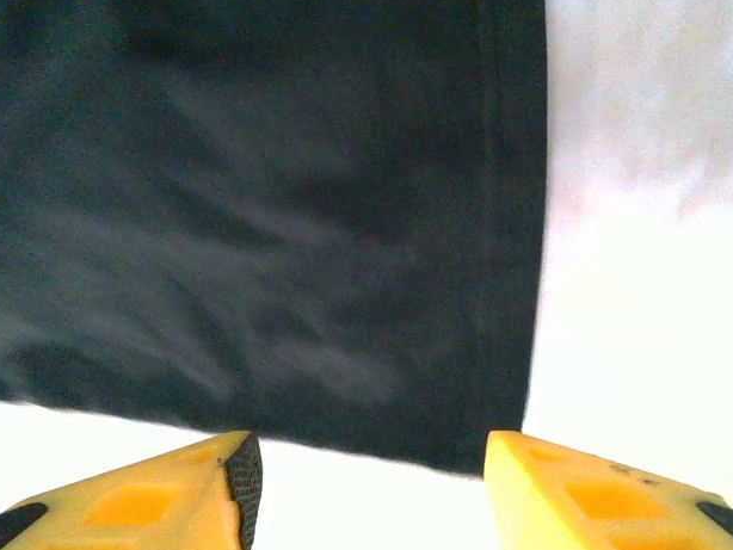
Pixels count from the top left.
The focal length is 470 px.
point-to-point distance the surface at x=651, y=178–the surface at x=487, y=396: 9.4 cm.
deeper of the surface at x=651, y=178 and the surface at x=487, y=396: The surface at x=487, y=396.
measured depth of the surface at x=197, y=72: 19.3 cm.
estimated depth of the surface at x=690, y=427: 16.0 cm.
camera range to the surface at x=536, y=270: 16.4 cm.
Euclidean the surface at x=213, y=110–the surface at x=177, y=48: 2.9 cm.
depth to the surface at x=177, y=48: 19.3 cm.
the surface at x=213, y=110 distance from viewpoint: 19.4 cm.
